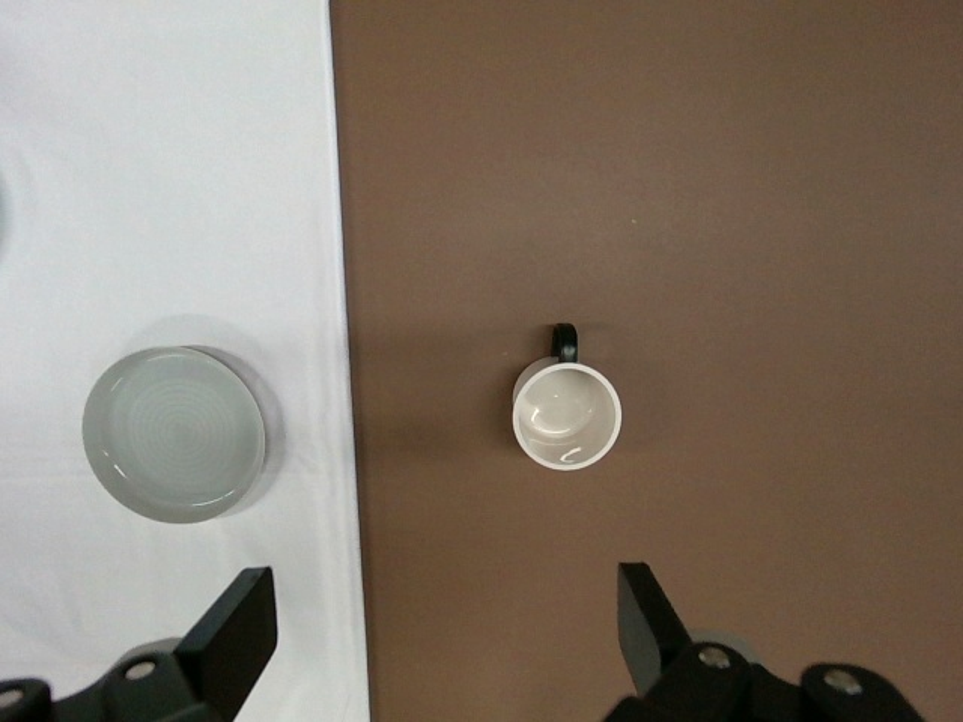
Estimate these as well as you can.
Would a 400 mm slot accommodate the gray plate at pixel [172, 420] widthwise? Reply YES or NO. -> YES
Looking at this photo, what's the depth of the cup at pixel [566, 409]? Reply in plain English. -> The photo places the cup at pixel [566, 409] at a depth of 586 mm.
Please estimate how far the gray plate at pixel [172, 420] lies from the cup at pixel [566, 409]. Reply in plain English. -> The estimated distance from the cup at pixel [566, 409] to the gray plate at pixel [172, 420] is 399 mm.
